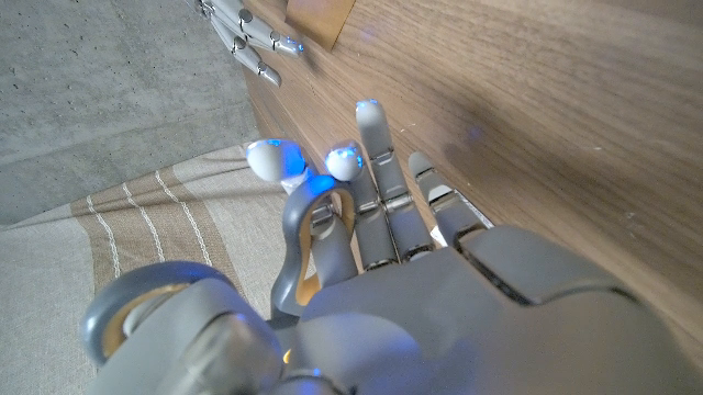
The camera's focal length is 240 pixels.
The distance from the camera to the point at (119,21) is 64.6 cm.
The point at (399,188) lies at a distance from the point at (492,177) of about 10.1 cm.
The camera depth at the point at (492,177) is 17.9 cm.
